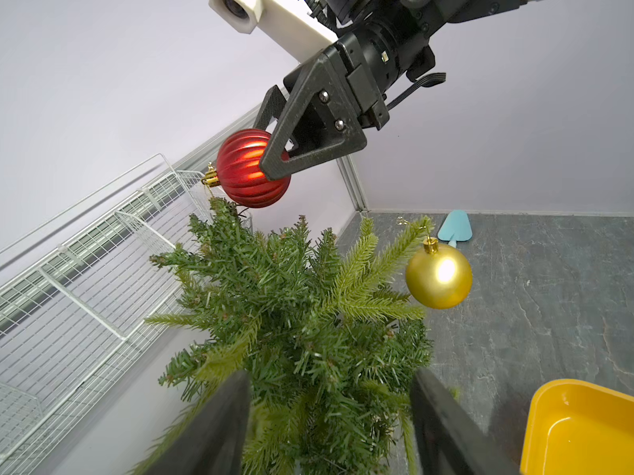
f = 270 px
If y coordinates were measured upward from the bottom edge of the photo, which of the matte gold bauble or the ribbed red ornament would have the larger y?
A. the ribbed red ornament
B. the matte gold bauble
A

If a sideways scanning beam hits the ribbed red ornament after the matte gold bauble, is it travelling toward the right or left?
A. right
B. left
B

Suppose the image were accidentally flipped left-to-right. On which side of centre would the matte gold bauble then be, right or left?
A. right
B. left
B

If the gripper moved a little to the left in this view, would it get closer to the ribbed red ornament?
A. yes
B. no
A

